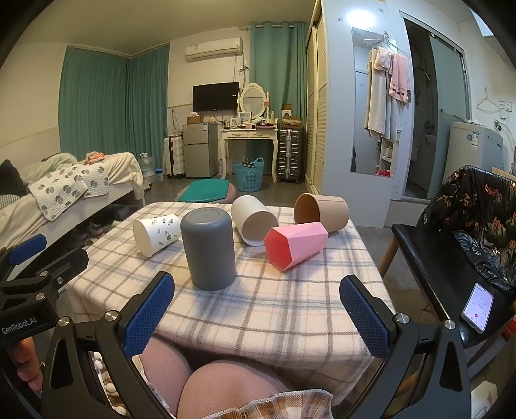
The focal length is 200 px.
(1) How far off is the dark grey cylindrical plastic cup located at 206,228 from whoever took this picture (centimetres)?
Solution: 22.8 cm.
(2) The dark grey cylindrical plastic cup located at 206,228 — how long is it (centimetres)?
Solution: 11.6 cm.
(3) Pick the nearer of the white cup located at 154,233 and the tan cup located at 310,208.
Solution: The white cup.
